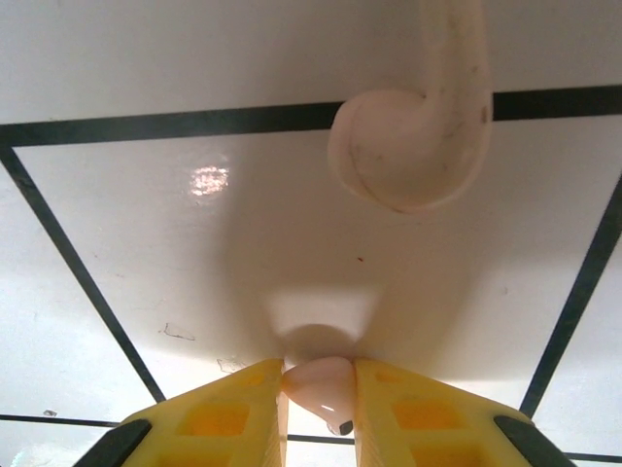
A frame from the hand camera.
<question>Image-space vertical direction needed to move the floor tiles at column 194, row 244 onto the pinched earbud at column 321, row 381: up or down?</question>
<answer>down</answer>
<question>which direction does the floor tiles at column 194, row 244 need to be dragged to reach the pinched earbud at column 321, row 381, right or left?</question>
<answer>right</answer>
